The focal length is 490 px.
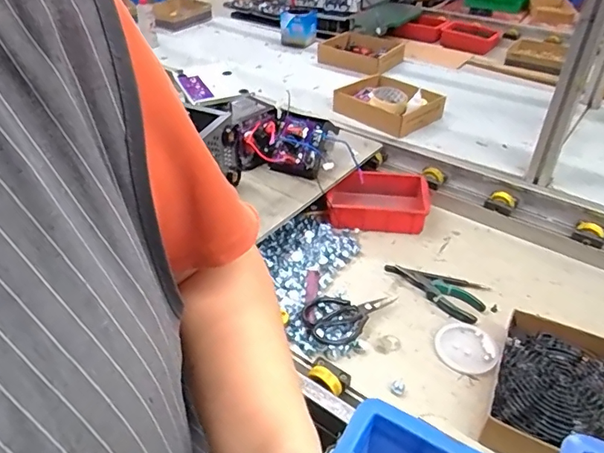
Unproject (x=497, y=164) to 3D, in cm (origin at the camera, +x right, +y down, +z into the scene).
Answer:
(40.1, -12.9, 101.2)

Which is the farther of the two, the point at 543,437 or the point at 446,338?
the point at 446,338

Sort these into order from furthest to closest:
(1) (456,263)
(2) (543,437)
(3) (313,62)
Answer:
(3) (313,62) → (1) (456,263) → (2) (543,437)

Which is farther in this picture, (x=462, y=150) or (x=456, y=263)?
(x=462, y=150)

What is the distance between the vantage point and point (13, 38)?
172 mm

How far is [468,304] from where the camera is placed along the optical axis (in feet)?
2.688

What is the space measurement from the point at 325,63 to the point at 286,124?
591mm

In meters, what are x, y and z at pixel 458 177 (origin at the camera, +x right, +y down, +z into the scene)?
(0.324, -0.102, 1.021)

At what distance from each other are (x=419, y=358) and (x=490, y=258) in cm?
28.6

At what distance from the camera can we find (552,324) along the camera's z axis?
2.392ft

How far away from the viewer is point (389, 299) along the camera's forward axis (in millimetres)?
817

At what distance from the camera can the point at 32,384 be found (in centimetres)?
17.1

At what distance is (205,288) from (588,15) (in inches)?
31.45

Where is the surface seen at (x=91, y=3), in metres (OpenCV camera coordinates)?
(-0.083, -0.088, 0.191)

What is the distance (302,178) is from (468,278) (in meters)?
0.360

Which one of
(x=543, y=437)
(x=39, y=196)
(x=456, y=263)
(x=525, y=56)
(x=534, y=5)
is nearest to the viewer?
(x=39, y=196)

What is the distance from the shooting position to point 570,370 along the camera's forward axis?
67.8cm

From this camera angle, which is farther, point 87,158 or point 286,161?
point 286,161

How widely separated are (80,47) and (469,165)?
94.3cm

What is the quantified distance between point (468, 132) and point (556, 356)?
1.989 feet

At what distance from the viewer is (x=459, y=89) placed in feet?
4.442

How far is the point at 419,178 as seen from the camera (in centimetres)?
102.6

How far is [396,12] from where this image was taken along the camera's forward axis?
2005mm
